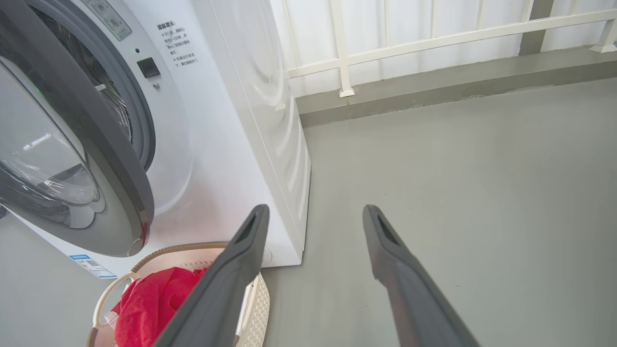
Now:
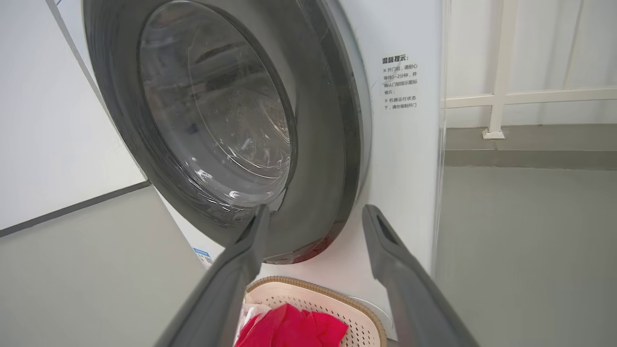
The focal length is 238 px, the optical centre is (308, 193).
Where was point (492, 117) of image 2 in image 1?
[342, 78]
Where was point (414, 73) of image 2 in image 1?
[185, 35]
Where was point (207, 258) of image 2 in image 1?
[88, 261]
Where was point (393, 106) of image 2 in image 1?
[181, 63]
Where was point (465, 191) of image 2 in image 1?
[330, 142]
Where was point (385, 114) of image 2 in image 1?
[179, 71]
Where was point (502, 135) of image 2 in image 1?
[352, 92]
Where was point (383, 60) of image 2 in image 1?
[159, 27]
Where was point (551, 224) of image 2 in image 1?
[388, 152]
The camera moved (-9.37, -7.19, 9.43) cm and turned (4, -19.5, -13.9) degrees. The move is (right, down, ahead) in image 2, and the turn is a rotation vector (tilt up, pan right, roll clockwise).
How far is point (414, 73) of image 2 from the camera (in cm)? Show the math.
Match in image 1: (185, 35)
Lens distortion: small
Corrected for the turn = (185, 35) rotated by (-4, 19.5, 13.9) degrees = (311, 56)
Parallax in x = 311 − 414 = -103 px
Pixels from centre = 311 − 308 = 3 px
Depth = (focal length × move right − pixels from centre × move ahead) / parallax = (238 × (-9.37) − 3 × 9.43) / (-103) = (-2230.06 − 28.29) / (-103) = -2258.35 / (-103) = 21.9 cm
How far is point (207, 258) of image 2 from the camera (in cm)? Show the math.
Match in image 1: (88, 261)
Lens distortion: too large to triangulate
Depth ≈ 66.7 cm
